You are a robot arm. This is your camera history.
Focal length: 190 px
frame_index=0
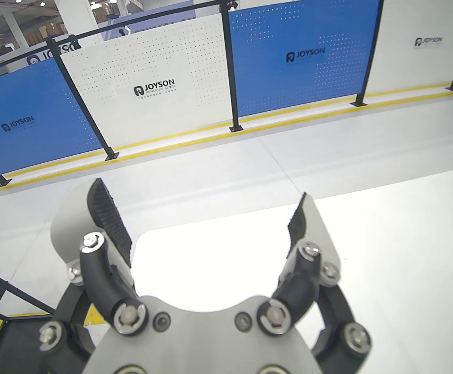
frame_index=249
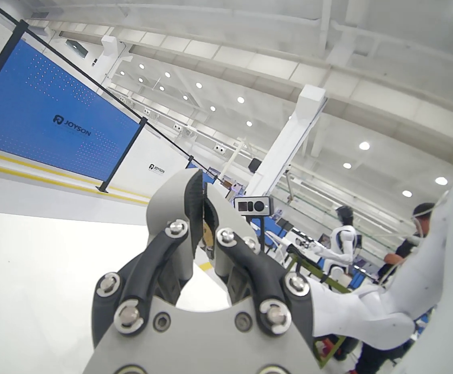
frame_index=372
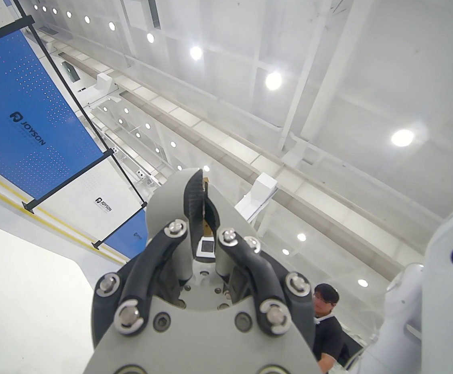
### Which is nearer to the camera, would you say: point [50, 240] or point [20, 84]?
point [20, 84]

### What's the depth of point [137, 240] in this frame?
approx. 3.9 m

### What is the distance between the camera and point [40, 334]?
approx. 0.3 m

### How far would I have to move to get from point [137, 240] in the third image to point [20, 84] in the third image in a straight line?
approx. 3.3 m

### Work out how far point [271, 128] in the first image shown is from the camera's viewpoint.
approx. 2.0 m

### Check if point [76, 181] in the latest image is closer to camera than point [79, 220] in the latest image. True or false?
true

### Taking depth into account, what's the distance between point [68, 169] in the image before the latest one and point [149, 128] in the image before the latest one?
approx. 1.2 m

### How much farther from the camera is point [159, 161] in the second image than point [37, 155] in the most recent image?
1.4 m

